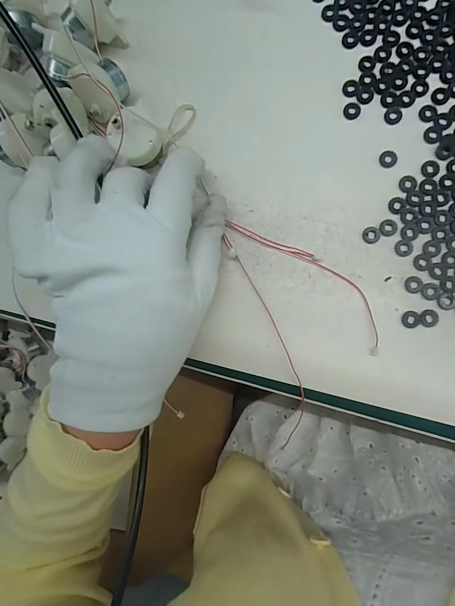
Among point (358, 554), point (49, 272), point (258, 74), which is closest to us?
point (49, 272)

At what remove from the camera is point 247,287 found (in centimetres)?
21.1

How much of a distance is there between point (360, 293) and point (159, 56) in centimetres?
21.7

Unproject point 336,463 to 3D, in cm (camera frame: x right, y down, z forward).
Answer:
(10.4, 15.2, 30.4)

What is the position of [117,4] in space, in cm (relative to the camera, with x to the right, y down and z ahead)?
(-7.8, -21.3, 22.8)

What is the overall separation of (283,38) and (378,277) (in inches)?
6.82

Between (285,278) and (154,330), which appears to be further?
(285,278)

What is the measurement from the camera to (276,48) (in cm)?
21.8

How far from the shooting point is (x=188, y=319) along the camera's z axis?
6.90 inches

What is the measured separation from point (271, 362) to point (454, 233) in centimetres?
13.7

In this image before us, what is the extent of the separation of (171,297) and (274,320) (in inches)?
2.92

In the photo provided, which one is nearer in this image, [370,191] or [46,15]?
[370,191]

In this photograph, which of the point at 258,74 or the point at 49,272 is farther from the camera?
the point at 258,74

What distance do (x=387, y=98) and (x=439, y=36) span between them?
0.159 feet

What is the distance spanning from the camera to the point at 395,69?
8.04 inches

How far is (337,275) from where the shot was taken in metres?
0.205

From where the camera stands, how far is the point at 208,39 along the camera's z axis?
225 millimetres

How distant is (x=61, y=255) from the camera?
15.8 cm

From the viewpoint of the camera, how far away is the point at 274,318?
0.672 feet

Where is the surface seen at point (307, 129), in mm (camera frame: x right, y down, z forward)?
(53, -115, 213)

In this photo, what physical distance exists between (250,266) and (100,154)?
4.31 inches

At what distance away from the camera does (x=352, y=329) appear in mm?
202

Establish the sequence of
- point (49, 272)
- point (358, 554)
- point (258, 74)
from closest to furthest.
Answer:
point (49, 272), point (358, 554), point (258, 74)
